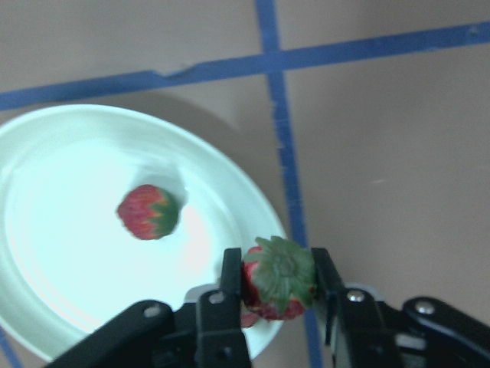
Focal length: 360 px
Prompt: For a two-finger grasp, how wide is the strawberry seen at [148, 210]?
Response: 3.2cm

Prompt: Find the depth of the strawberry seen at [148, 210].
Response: 19.5cm

